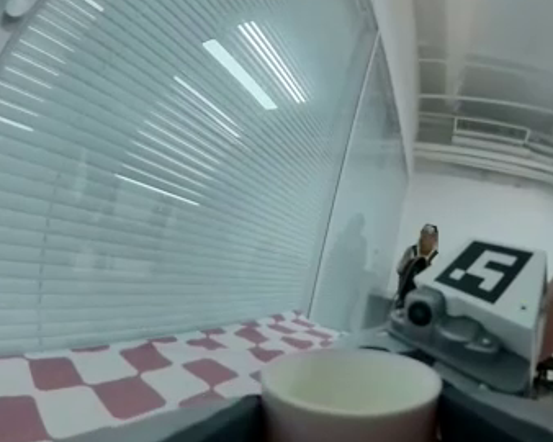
Which is the far one, the spot at pixel [442, 143] or the spot at pixel [519, 108]?
=> The spot at pixel [442, 143].
Which is the far one, the spot at pixel [344, 193] or the spot at pixel [252, 135]?
=> The spot at pixel [344, 193].
Which is the far one, the spot at pixel [418, 126] or the spot at pixel [367, 305]?
=> The spot at pixel [418, 126].
Estimate the camera's range to the spot at pixel [175, 213]. Use m.
=> Approximately 0.53 metres.
Next, the distance between the spot at pixel [442, 143] and the spot at pixel [367, 305]. Use m.
=> Approximately 2.65 metres.
The spot at pixel [418, 126] from the spot at pixel [252, 135], distance (m)?
=> Approximately 3.40 metres.
